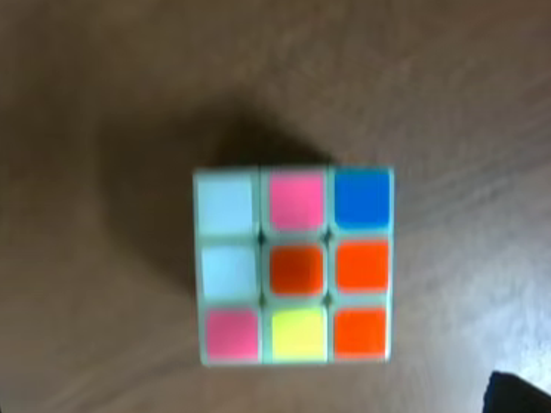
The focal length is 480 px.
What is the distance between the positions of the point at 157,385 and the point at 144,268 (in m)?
0.050

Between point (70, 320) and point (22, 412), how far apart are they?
0.047 meters

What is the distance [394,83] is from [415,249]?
65 millimetres

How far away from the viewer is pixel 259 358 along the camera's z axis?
0.139m

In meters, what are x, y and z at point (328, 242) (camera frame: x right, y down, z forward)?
(0.014, 0.010, 0.137)

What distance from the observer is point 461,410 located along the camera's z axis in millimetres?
205

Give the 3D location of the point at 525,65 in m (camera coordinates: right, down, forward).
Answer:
(0.094, -0.053, 0.193)

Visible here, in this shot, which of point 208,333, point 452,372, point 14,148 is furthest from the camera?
point 452,372

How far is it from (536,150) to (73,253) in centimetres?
18.7

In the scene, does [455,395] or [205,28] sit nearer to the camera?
[205,28]

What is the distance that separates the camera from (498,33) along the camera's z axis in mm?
191

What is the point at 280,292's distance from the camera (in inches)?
5.41

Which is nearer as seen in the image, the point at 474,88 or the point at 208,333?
the point at 208,333

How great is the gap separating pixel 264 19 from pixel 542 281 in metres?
0.152

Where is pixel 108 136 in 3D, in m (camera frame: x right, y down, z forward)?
(-0.065, -0.027, 0.183)

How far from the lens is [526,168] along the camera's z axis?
0.647 ft

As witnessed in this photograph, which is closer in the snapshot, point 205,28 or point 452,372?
point 205,28

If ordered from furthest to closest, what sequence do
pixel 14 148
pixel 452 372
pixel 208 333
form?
pixel 452 372
pixel 14 148
pixel 208 333

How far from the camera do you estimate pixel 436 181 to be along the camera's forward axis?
19.5 centimetres

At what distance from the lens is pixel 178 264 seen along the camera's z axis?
19.0cm

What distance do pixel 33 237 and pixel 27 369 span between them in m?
0.057

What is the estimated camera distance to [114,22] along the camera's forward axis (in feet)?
0.589

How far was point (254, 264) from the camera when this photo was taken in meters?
0.136
